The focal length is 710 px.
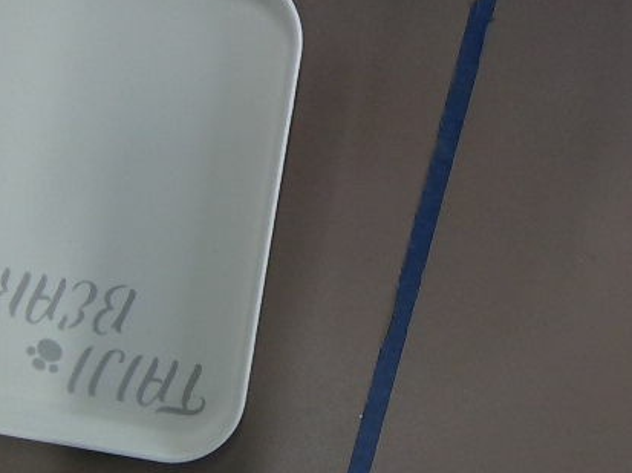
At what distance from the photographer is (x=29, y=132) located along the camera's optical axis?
0.331 metres

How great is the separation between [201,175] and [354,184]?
0.228 feet

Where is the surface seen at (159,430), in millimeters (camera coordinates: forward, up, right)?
(339, -90, -72)

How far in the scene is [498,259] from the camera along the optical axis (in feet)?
1.051

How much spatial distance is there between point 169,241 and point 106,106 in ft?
0.219

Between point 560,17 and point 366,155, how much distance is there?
0.107 metres

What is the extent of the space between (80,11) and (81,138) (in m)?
0.056

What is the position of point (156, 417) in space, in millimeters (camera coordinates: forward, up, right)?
(340, -84, -73)

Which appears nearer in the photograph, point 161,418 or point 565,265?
point 565,265

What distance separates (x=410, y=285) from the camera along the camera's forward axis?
0.325 m

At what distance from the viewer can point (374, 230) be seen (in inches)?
12.72

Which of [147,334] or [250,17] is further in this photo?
[147,334]

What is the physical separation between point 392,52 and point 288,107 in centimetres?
5.3

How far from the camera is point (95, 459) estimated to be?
34.6cm

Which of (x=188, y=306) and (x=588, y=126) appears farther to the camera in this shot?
(x=188, y=306)

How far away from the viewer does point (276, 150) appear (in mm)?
319

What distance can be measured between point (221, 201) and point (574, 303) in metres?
0.169

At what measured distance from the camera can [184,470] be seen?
34.3 cm

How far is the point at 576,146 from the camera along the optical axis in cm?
31.2

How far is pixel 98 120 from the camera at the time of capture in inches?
12.90

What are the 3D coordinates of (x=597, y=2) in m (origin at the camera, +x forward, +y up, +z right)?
(0.304, 0.105, 0.126)
